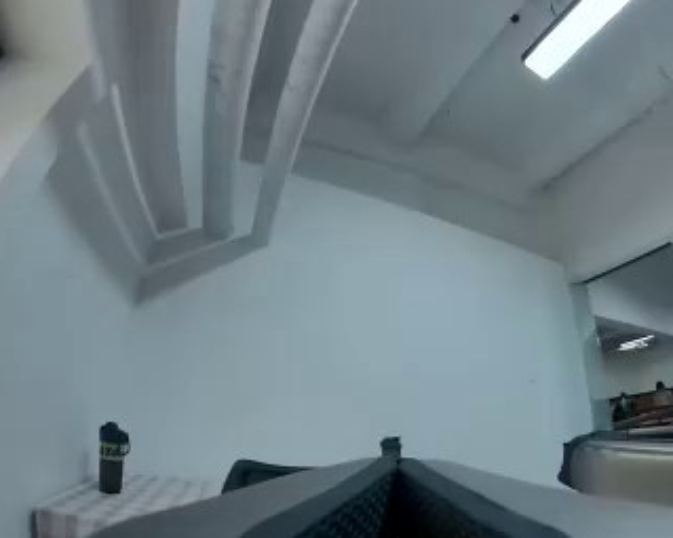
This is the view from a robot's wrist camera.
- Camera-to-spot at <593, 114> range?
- approx. 2.05 metres
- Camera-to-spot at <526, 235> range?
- approx. 2.61 metres
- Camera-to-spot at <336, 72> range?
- approx. 2.15 metres
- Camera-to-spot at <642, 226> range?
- approx. 1.89 metres
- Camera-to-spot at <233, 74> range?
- approx. 0.84 metres
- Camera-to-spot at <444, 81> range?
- approx. 1.95 metres
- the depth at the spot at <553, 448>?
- approx. 1.69 metres
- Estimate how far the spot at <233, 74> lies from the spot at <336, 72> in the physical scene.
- approx. 1.59 metres
